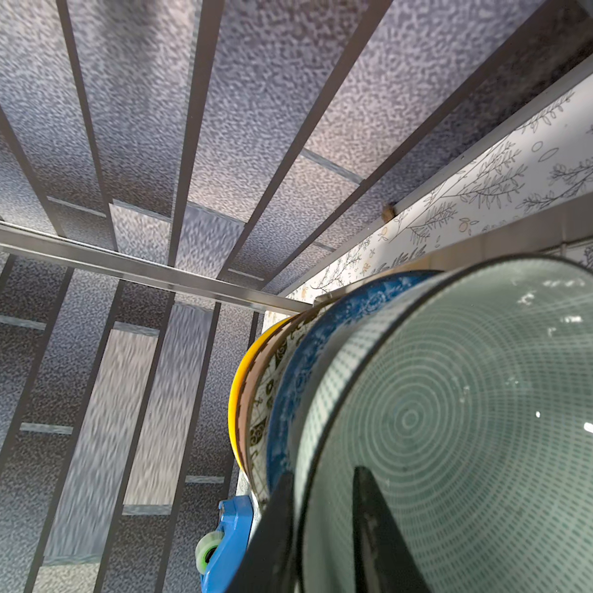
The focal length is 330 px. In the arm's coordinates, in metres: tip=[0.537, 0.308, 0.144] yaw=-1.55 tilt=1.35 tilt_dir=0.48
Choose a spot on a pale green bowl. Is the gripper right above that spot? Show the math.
Pale green bowl: at (484, 410)
Where the gripper would land: (457, 499)
Error right in the image: about 0.017 m
Error up in the image: about 0.025 m
Image right, in the arm's axes = (cos(yaw), sin(yaw)) = (cos(-1.55), sin(-1.55)) = (0.021, -1.000)
Image up, in the arm's axes = (-sin(yaw), cos(yaw)) = (1.000, 0.021)
Move = error right * image right + error up * image up = 0.017 * (0.021, -1.000) + 0.025 * (1.000, 0.021) = (0.025, -0.016) m
Target = tip + move = (0.537, 0.308) + (0.025, -0.016) = (0.562, 0.292) m
Length of the move = sqrt(0.025^2 + (-0.016)^2) = 0.030 m
Lined up (within 0.02 m)? 0.030 >= 0.02, so no
